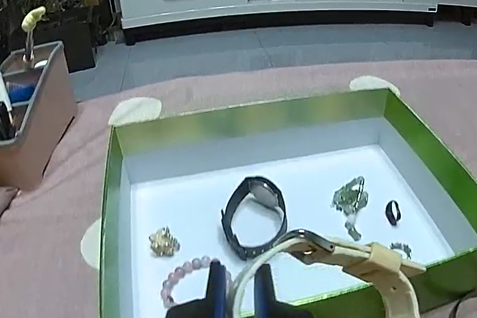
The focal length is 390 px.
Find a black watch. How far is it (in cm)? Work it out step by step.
Location: (260, 188)
Endpoints: (227, 243), (279, 191)
Size in the image = √((279 - 227)² + (243 - 191)²) = 74 px
Real size ≈ 6.3 cm
Distance = focal length · real size / size in the image = 390 · 6.3 / 74 = 33.2 cm
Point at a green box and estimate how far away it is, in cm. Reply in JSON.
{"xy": [179, 143], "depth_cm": 35.9}
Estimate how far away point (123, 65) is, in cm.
162.2
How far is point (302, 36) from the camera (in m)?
1.771
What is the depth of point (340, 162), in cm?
39.3
